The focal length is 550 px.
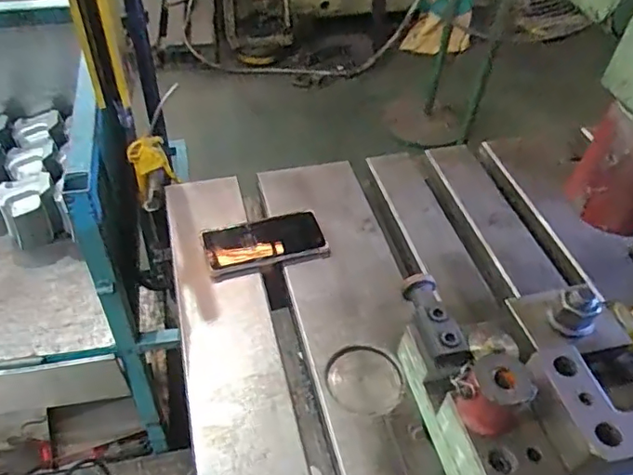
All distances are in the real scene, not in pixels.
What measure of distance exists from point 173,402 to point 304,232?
950mm

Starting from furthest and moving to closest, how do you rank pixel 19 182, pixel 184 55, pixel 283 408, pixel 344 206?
1. pixel 184 55
2. pixel 19 182
3. pixel 344 206
4. pixel 283 408

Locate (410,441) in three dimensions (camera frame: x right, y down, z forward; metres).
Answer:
(0.095, 0.207, 0.567)

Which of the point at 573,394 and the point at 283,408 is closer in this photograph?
the point at 573,394

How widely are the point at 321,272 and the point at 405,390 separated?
0.598ft

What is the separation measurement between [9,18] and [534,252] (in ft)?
3.62

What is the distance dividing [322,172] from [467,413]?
17.36 inches

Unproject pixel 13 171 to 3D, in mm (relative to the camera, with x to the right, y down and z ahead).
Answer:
(-663, -145, 1148)

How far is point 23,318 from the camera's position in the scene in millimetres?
1032

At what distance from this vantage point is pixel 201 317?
0.66 meters

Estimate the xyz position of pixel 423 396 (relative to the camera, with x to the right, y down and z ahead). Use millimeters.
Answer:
(109, 164, 577)

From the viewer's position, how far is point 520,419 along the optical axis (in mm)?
503

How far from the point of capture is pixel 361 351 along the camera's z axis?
0.65 metres

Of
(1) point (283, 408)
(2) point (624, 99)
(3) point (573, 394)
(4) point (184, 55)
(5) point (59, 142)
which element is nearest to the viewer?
(2) point (624, 99)

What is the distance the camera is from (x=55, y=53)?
1.18 m

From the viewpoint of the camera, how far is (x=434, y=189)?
0.81 metres

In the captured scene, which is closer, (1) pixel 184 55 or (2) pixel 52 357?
(2) pixel 52 357

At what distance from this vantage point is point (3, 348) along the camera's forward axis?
979mm

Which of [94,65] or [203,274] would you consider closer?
[203,274]

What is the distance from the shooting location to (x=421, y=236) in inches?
30.30

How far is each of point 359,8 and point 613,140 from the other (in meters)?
2.51

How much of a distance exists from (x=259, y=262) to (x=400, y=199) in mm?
223

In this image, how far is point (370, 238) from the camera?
2.485 ft
